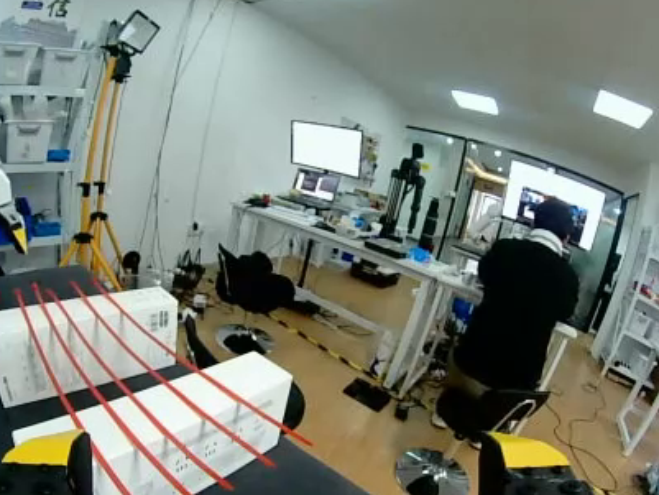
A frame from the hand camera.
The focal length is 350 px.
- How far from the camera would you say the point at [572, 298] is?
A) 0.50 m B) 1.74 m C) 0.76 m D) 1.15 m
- D
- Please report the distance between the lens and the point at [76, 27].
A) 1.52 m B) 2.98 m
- A
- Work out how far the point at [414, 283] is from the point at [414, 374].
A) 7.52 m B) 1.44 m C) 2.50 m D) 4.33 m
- C
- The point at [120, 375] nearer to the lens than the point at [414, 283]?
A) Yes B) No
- A
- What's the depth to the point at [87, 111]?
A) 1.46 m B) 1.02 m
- A
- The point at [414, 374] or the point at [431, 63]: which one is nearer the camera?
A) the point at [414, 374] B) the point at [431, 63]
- A
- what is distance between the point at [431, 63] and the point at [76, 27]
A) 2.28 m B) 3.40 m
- B
